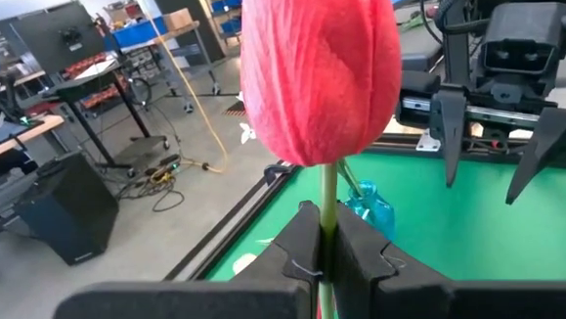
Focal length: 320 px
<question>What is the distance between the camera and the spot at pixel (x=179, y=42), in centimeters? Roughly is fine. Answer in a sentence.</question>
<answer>Seen from the camera, the spot at pixel (x=179, y=42) lies at a depth of 451 cm.</answer>
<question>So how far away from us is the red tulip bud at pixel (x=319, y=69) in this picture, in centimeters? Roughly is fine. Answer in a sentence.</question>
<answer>From where the picture was taken, the red tulip bud at pixel (x=319, y=69) is about 7 cm away.</answer>
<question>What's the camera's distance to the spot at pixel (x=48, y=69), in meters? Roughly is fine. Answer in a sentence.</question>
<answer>The z-distance from the camera to the spot at pixel (x=48, y=69) is 2.73 m.</answer>
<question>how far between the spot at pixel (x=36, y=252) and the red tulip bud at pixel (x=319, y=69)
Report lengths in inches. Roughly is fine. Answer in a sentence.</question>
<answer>The segment joining the spot at pixel (x=36, y=252) and the red tulip bud at pixel (x=319, y=69) has a length of 126 in.</answer>
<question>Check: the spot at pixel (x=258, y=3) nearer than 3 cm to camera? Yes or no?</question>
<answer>No</answer>
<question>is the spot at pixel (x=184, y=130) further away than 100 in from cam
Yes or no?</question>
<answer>Yes</answer>
